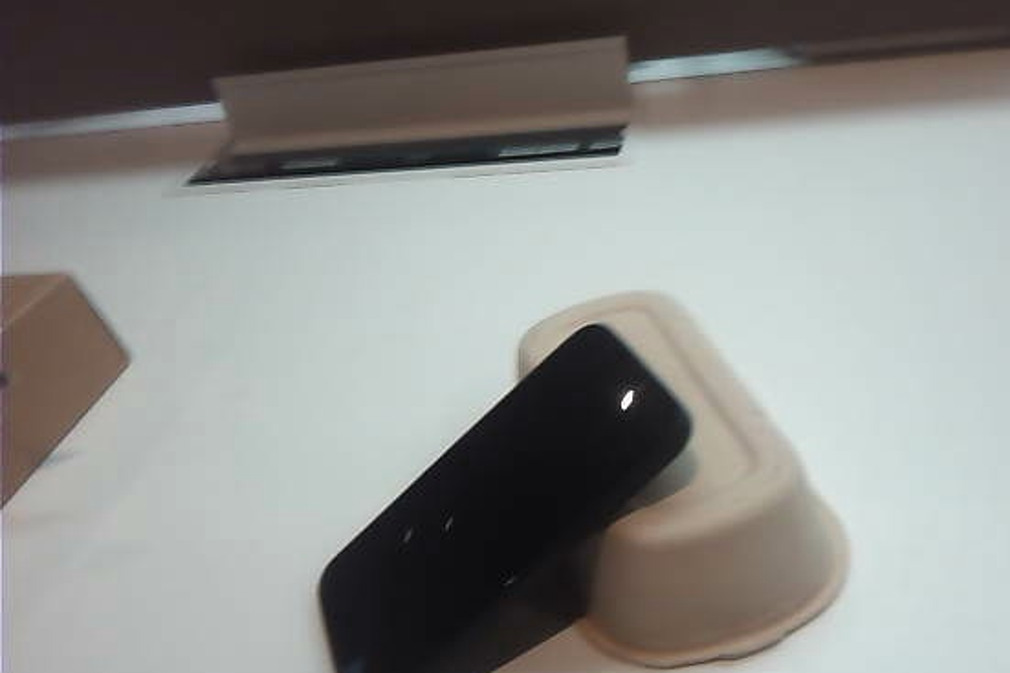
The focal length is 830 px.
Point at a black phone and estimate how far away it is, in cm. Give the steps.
Position in the image: (459, 580)
Opposite edges: (430, 468), (573, 619)
Apparent span = √((573 − 430)² + (619 − 468)²) = 208 px
Actual span ≈ 8.3 cm
Distance = focal length × actual span / apparent span = 830 × 8.3 / 208 = 33.1 cm
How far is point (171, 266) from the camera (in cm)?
60.5
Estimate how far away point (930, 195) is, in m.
0.530
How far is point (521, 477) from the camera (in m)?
0.314
